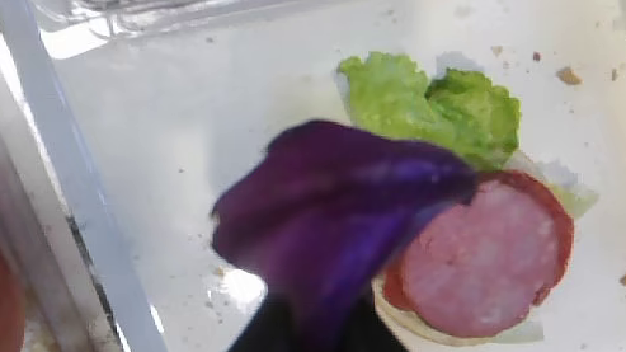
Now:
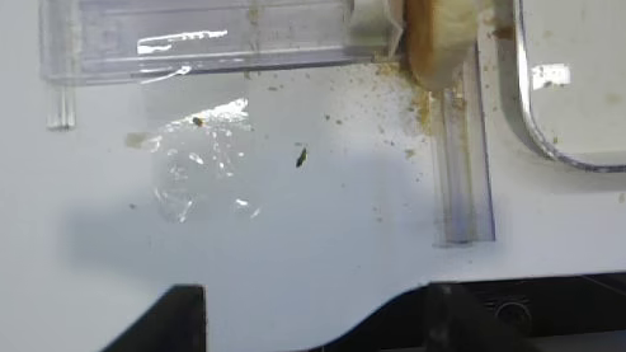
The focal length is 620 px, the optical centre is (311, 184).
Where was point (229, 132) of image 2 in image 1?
out of view
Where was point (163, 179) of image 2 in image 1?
out of view
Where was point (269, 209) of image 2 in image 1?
out of view
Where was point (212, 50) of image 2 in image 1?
out of view
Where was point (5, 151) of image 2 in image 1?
out of view
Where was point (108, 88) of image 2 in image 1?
out of view
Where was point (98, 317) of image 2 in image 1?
out of view
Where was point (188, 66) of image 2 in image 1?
out of view
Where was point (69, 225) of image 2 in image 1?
out of view
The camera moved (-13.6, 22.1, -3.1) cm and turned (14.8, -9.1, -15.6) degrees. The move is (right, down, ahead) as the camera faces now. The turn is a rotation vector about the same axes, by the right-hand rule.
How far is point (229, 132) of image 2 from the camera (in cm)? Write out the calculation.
Same point in image 1: out of view, so can't triangulate
Depth by eye ≈ 27.1 cm
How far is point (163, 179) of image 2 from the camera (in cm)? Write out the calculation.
Same point in image 1: out of view, so can't triangulate
Depth by eye ≈ 26.9 cm
